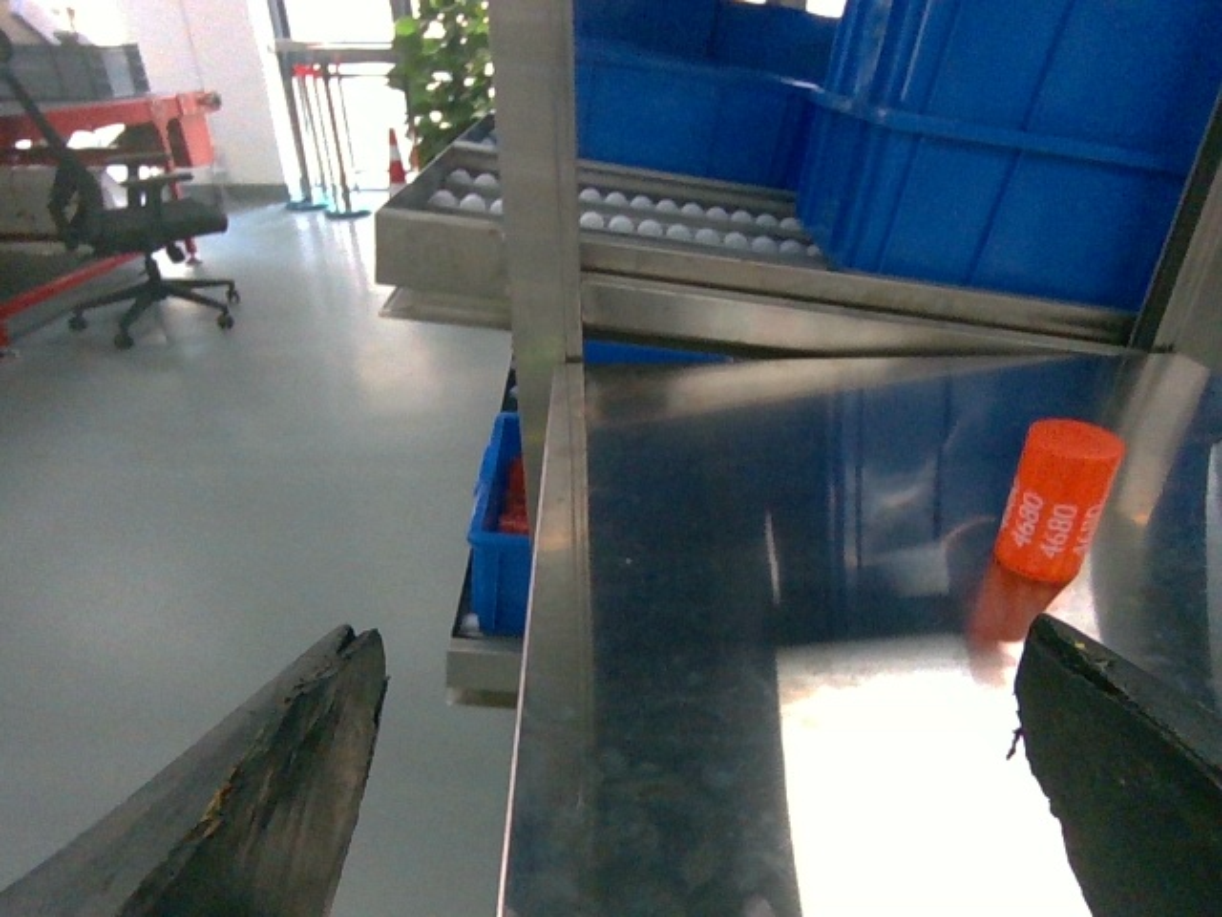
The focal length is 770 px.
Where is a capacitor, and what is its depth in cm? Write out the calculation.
Position in the image: (1054, 501)
Endpoints: (1030, 580), (1083, 421)
Size in the image = √((1083 - 1030)² + (580 - 421)²) = 168 px
Actual size ≈ 9.5 cm
Distance = focal length · actual size / size in the image = 770 · 9.5 / 168 = 43.5 cm
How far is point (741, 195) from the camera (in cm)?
115.6
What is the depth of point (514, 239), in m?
0.667
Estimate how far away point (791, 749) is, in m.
0.335
